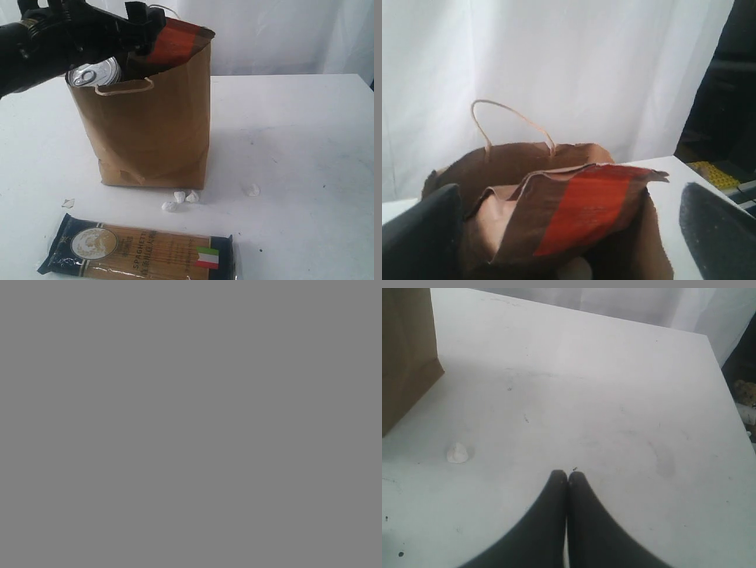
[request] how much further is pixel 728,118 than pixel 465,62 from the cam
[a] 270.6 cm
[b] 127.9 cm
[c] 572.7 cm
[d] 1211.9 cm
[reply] b
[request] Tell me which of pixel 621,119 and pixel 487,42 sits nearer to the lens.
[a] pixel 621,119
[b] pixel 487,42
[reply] b
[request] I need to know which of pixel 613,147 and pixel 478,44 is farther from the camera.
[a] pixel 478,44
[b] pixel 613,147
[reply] b
